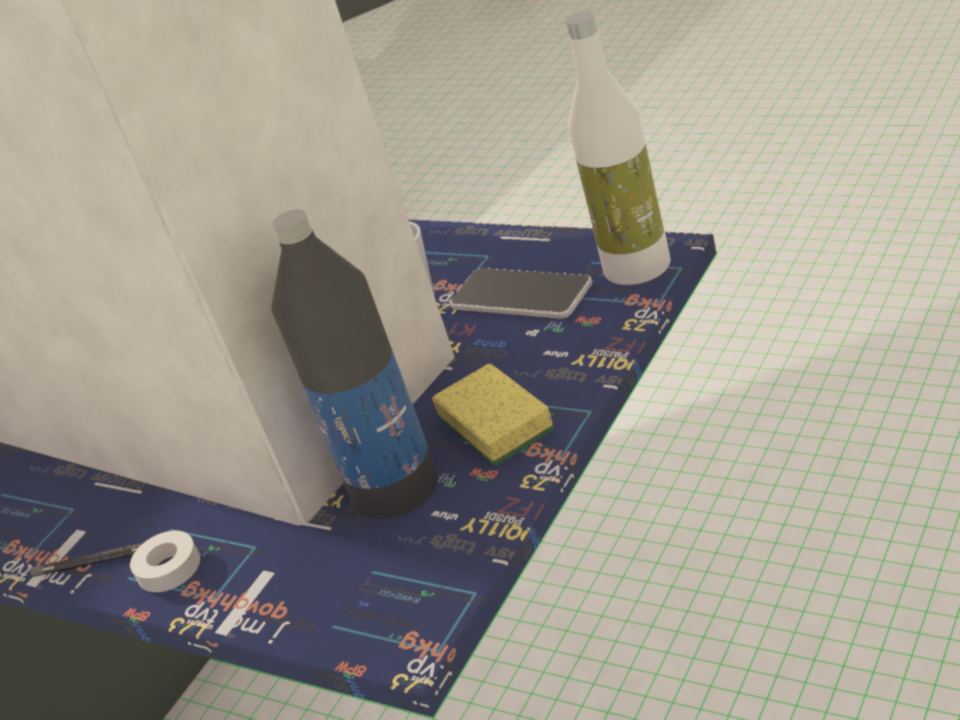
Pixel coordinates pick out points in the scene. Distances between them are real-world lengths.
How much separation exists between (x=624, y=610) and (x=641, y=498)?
0.259 meters

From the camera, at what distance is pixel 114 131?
1.102m

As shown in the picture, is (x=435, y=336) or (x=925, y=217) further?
(x=925, y=217)

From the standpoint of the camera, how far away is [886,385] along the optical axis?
2.477 m

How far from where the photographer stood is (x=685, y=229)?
3.067 meters

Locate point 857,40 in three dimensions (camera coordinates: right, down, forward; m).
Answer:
(0.976, -0.826, 3.581)

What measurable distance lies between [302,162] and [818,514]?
130.5 cm

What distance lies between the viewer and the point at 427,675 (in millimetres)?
1144

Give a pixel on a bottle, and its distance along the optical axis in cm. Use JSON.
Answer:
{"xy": [349, 373], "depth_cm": 121.9}

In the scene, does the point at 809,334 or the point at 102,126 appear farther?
the point at 809,334

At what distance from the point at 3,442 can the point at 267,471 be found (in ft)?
1.495

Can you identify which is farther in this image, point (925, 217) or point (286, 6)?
point (925, 217)

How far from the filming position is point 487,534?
1263 millimetres

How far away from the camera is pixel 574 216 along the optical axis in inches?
127.44

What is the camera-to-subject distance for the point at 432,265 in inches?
65.86

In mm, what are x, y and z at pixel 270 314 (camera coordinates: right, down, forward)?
(-190, -41, 1259)

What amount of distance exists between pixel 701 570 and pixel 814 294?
763 millimetres

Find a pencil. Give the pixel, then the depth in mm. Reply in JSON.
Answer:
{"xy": [84, 560], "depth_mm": 1373}

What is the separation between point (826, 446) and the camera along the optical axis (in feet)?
7.844
